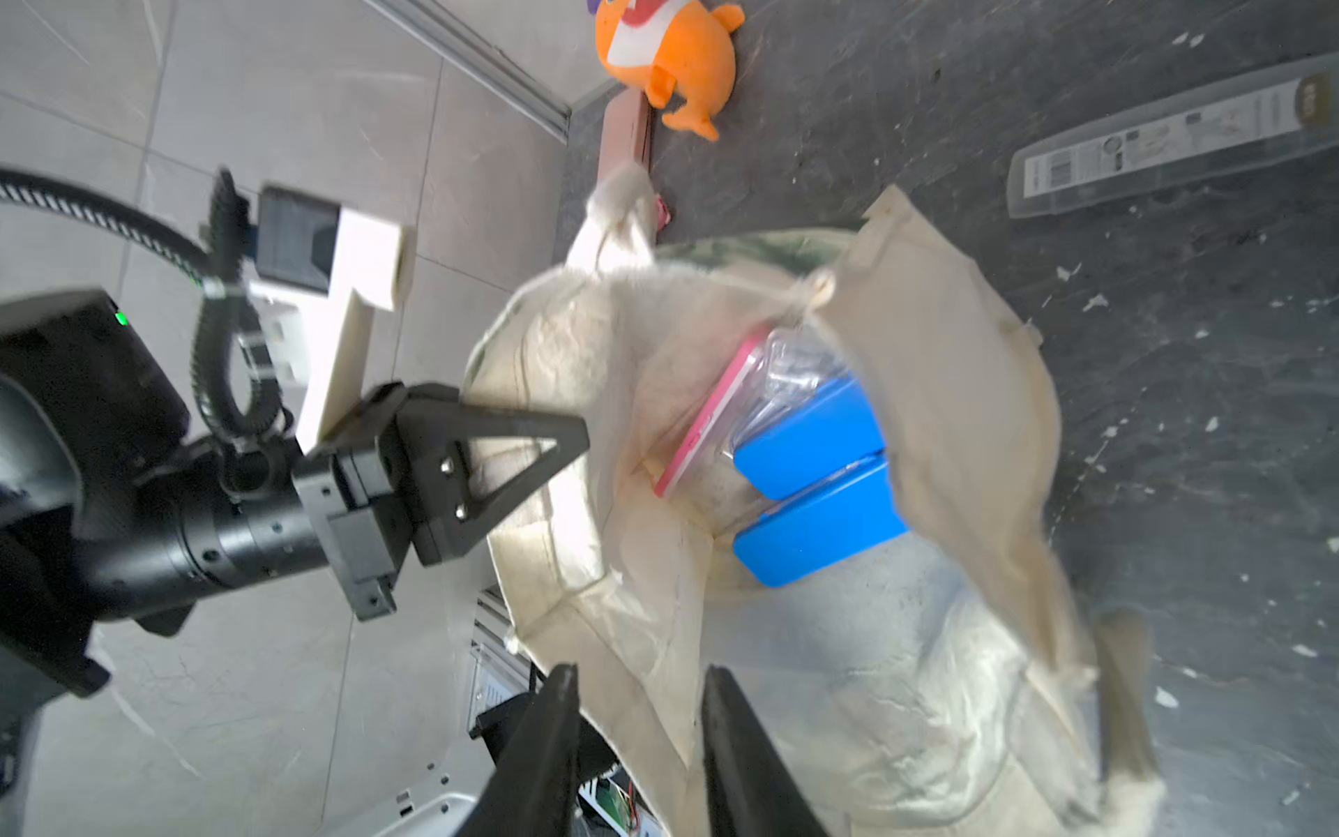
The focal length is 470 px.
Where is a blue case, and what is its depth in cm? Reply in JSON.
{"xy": [839, 518], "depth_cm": 30.9}
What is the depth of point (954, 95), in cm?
35.3
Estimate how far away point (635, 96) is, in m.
0.576
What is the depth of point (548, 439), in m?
0.216
